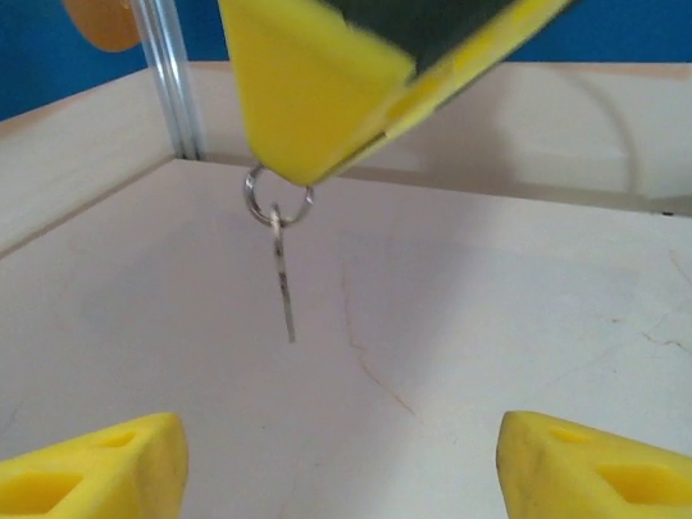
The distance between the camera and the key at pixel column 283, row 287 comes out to 444 millimeters.
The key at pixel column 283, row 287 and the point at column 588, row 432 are 374 millimeters apart.
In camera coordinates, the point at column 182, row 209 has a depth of 599 millimeters.
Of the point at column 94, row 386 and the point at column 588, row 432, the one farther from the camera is the point at column 94, row 386.
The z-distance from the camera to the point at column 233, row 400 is 344 millimeters.
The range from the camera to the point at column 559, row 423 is 86 millimeters.
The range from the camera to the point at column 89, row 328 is 421 millimeters.
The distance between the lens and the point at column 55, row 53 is 577 millimeters.
